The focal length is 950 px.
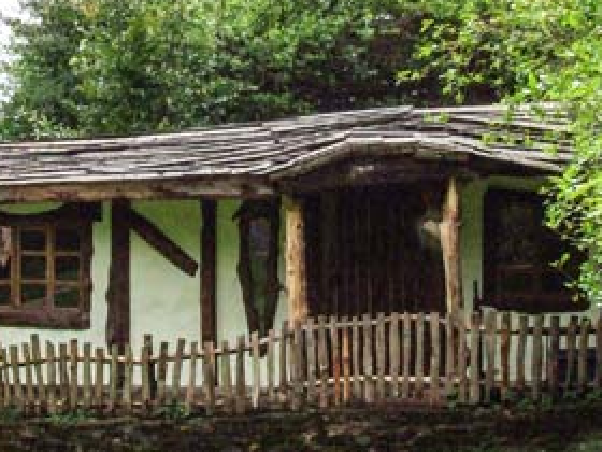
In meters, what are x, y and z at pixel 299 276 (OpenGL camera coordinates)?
(-0.02, -0.50, -9.63)

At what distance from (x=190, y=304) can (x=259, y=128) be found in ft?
8.84

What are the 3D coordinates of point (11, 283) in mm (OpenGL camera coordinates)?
(-3585, -710, -11592)

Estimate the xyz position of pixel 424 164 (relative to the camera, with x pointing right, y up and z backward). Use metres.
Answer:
(1.20, 0.61, -9.51)

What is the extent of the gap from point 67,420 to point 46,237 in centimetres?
297

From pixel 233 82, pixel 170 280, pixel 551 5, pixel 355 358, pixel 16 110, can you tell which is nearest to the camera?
pixel 551 5

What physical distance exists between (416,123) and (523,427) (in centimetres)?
385

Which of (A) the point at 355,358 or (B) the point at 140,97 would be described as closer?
(A) the point at 355,358

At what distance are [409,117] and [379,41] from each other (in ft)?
26.8

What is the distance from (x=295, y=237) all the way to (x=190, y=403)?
1.95 metres

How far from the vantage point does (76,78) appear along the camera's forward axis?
2161cm

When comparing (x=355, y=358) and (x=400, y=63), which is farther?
(x=400, y=63)

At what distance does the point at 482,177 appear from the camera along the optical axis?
33.2ft

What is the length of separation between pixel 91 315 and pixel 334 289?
292 cm

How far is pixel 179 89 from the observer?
60.2ft

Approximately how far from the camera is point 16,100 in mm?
22387

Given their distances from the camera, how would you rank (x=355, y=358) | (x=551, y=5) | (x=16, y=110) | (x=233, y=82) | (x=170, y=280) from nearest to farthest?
(x=551, y=5)
(x=355, y=358)
(x=170, y=280)
(x=233, y=82)
(x=16, y=110)

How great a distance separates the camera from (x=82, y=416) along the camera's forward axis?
9408 mm

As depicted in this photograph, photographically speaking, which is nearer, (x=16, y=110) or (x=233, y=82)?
(x=233, y=82)

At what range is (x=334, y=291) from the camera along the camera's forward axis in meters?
11.4

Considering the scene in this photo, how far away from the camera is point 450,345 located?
28.9 ft

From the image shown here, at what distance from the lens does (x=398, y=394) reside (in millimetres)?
8939

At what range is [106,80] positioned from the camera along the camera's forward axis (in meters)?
18.9
